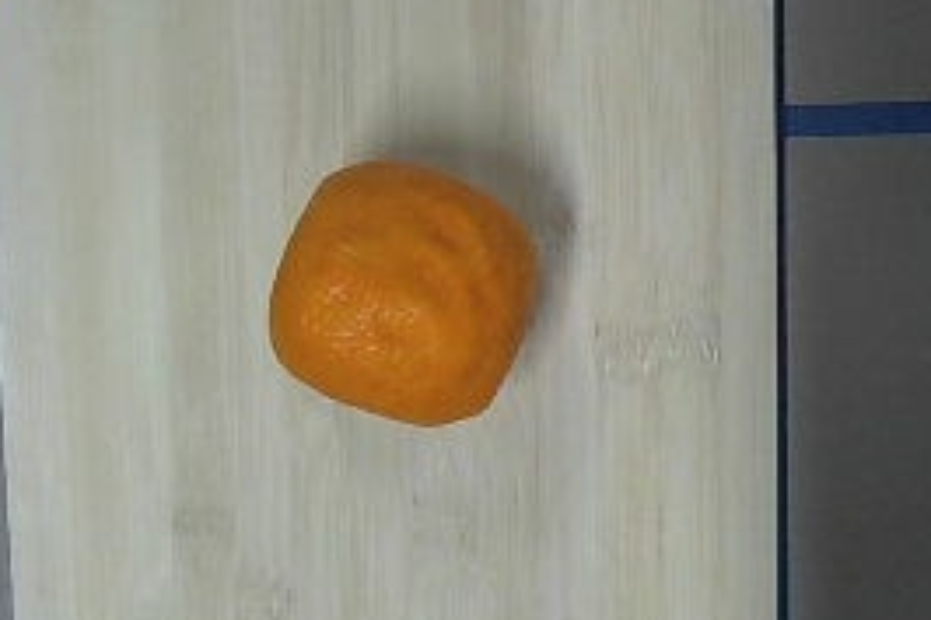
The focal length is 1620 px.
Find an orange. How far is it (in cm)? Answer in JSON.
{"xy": [404, 292], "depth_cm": 43.0}
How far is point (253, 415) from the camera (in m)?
0.51
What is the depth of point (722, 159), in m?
0.49
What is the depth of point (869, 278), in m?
0.50
